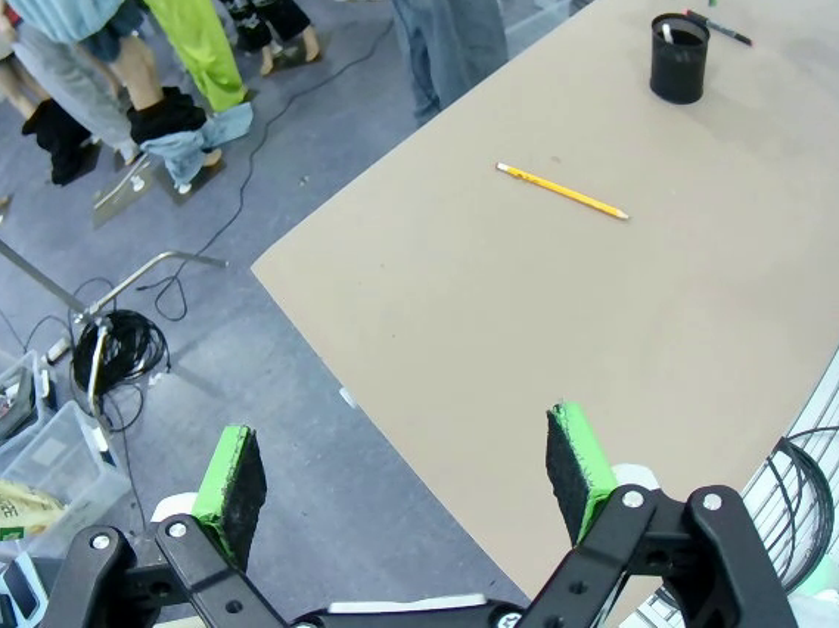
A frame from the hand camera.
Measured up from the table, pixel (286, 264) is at 0 mm.
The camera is 500 mm above the table.
